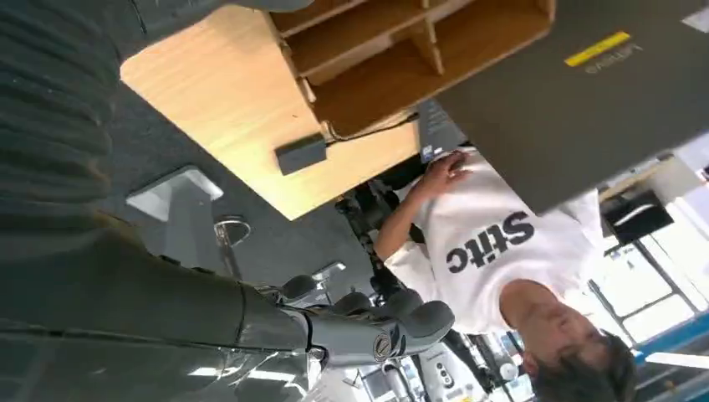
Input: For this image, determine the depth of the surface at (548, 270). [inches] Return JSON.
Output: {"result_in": 26.8}
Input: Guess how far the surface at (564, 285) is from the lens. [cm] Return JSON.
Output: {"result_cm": 67.0}
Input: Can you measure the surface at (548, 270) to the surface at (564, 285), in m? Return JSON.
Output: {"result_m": 0.037}
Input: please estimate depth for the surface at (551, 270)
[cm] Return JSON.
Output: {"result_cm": 68.1}
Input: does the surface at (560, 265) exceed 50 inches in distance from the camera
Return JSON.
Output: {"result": false}
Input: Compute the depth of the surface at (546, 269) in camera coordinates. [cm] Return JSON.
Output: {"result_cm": 68.3}
